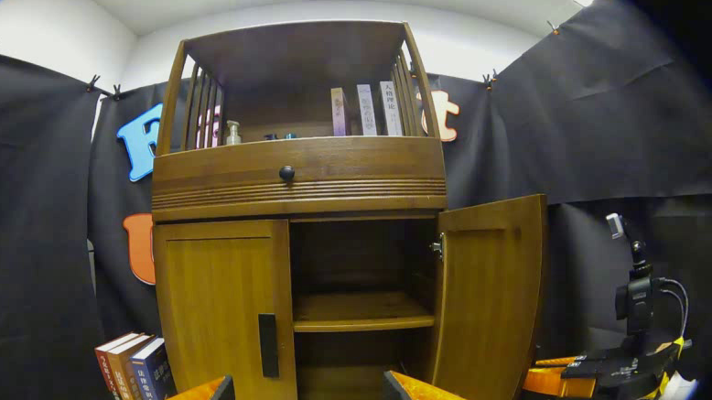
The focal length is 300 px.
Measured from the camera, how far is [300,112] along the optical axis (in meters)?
0.891

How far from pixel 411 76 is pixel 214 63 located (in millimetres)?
519

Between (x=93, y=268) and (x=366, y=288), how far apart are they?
1018mm

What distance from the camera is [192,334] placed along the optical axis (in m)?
0.428

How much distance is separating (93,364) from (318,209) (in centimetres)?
107.8

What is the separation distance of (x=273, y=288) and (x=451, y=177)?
0.855 m

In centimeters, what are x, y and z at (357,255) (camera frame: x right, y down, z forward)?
(0.6, 17.9, 82.0)

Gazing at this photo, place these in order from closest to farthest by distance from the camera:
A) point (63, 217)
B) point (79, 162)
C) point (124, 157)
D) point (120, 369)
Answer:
point (120, 369) → point (63, 217) → point (79, 162) → point (124, 157)

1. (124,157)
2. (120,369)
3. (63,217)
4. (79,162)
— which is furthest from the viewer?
(124,157)

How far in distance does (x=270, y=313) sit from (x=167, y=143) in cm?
44.5

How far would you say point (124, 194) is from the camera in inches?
33.73

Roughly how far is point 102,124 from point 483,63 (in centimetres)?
177.6

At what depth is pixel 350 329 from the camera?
45.2 cm

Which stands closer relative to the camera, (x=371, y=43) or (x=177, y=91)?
(x=177, y=91)

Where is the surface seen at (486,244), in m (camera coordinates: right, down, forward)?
(0.180, 0.061, 0.370)

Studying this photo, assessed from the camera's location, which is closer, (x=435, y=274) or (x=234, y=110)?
(x=435, y=274)

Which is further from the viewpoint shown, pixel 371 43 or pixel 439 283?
pixel 371 43

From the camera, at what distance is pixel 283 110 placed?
34.82 inches

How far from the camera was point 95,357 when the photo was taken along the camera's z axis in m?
0.589

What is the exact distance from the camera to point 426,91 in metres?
0.542

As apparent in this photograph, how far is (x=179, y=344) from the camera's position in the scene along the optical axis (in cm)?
42.1

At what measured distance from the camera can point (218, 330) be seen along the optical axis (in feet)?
1.425

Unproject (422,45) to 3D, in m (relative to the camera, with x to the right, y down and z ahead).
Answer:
(0.348, -0.869, 1.227)
